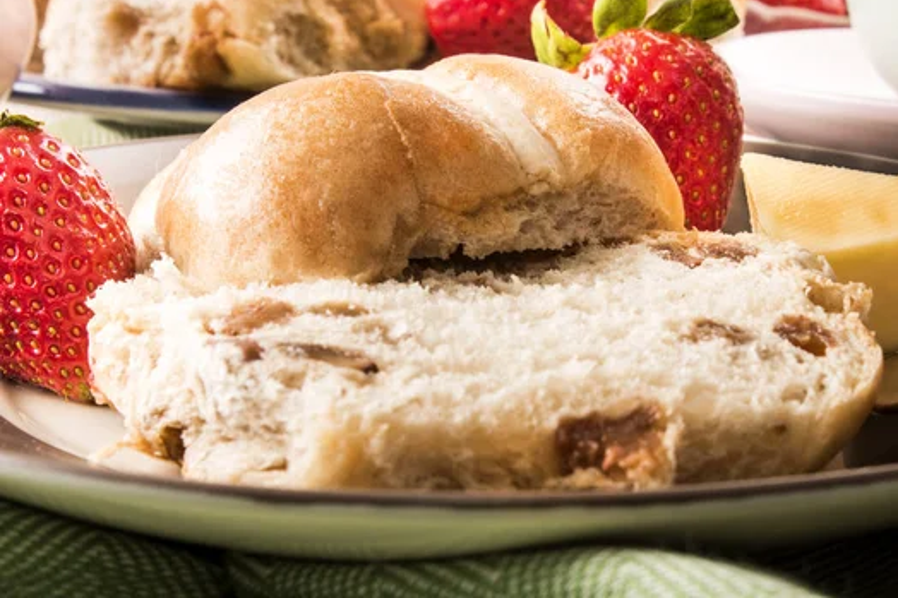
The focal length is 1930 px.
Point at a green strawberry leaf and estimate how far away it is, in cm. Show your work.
Location: (694, 16)
Edge pixels: (646, 19), (737, 16)
Size in pixels = √((737 − 646)² + (19 − 16)²) = 91 px
True size ≈ 1.5 cm
Distance = focal length × true size / size in pixels = 1930 × 1.5 / 91 = 31.8 cm
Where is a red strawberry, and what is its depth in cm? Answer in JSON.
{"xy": [664, 81], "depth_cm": 31.4}
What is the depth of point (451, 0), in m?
0.413
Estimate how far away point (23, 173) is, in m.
0.270
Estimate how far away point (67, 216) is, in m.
0.270
